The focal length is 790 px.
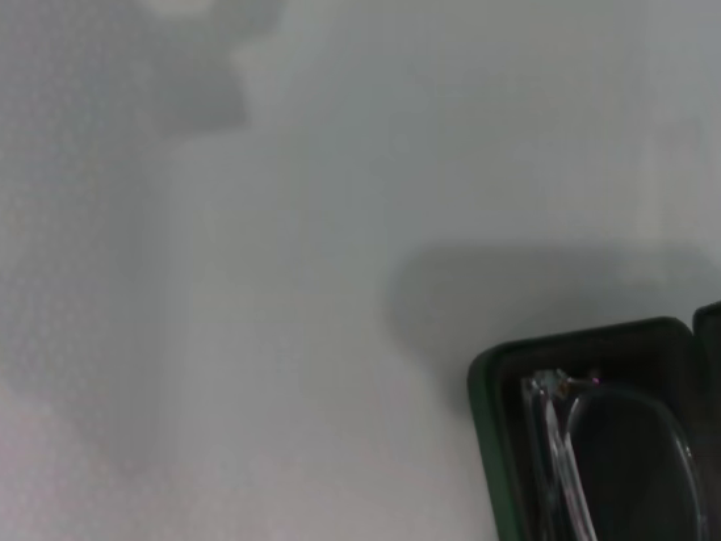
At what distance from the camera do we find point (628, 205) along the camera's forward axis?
25.1 centimetres

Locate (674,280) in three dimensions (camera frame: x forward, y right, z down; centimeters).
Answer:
(24.8, 9.8, 0.3)

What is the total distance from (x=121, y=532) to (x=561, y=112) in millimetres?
177

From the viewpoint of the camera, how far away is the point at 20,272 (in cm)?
20.9

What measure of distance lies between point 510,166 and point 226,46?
0.303 ft

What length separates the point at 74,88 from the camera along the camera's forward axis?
0.731ft

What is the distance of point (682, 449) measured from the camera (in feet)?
0.708

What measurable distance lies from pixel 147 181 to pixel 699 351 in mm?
158

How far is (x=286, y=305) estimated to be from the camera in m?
0.220

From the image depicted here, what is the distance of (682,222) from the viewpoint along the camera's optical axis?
25.4cm

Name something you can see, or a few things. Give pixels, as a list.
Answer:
- clear glasses (610, 483)

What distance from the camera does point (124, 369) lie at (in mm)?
208

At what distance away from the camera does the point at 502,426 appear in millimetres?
210

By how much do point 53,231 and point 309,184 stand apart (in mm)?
70

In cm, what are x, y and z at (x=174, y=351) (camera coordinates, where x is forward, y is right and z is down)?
(21.2, -4.9, 2.1)
